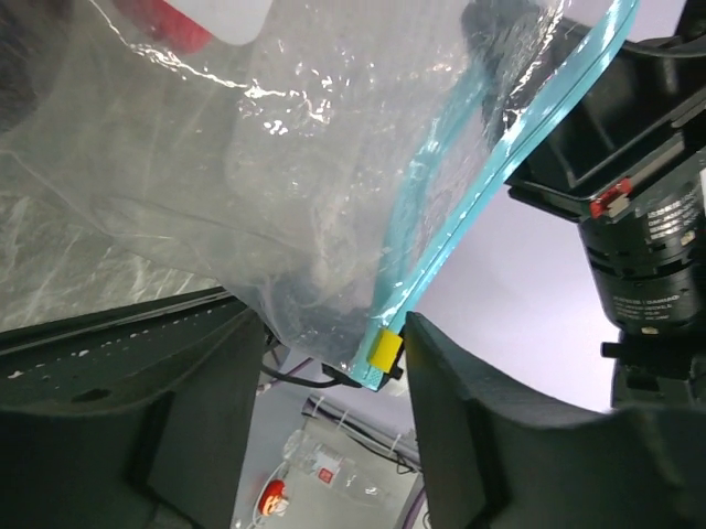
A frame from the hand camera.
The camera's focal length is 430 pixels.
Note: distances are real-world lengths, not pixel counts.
Calculate the distance from point (166, 418) to point (189, 327). Answer in a sentence. I'd say 29.8 cm.
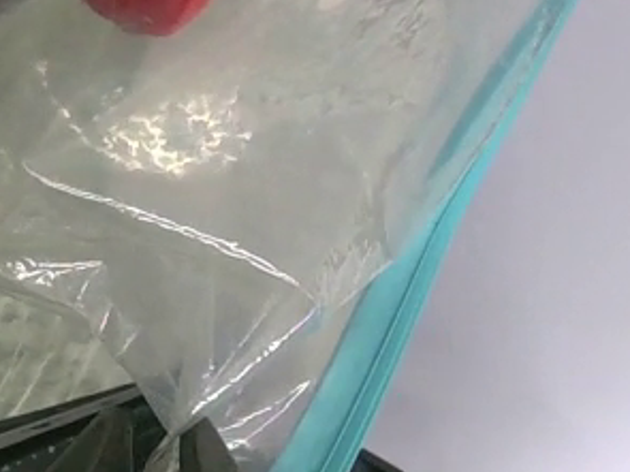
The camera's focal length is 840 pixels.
Calculate the distance from point (490, 443) to point (547, 413). Answer in a sentence. I'd say 5.7 cm.
